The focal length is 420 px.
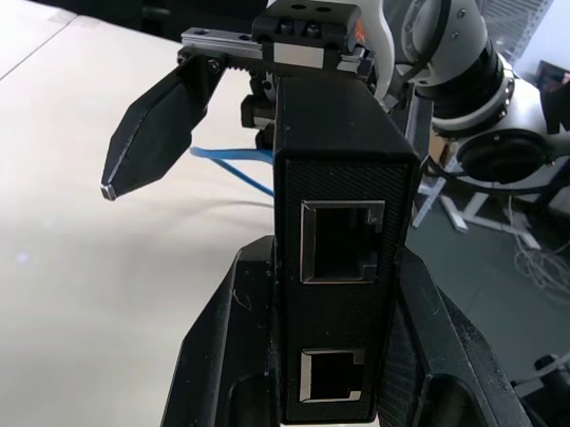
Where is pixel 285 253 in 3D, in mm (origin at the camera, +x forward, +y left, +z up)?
(68, 0, -7)

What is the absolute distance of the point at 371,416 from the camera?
0.083 meters

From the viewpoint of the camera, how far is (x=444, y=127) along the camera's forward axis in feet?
0.974

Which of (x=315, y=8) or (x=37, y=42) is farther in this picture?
(x=37, y=42)

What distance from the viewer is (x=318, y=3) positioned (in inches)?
5.85

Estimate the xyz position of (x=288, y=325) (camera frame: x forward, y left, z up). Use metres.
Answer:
(0.073, -0.001, -0.020)

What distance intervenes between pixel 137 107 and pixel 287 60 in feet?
0.179

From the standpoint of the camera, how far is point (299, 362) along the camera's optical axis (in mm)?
76

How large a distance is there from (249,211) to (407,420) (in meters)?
0.267

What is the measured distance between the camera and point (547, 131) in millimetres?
296

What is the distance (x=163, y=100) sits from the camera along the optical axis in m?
0.140

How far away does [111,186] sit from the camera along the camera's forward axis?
117mm

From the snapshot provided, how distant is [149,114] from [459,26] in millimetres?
188

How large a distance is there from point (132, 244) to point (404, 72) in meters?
0.199

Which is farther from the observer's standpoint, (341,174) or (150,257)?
(150,257)

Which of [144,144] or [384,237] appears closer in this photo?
[384,237]

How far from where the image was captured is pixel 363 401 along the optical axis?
0.081 m

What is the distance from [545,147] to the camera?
290 mm

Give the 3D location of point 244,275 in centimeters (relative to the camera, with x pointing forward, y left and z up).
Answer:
(7.4, 0.7, -1.1)

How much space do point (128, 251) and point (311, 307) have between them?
21.7 cm

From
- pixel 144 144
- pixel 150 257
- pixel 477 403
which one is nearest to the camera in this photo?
pixel 477 403

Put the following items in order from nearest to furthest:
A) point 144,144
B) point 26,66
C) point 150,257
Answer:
1. point 144,144
2. point 150,257
3. point 26,66

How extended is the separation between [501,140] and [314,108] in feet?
0.849
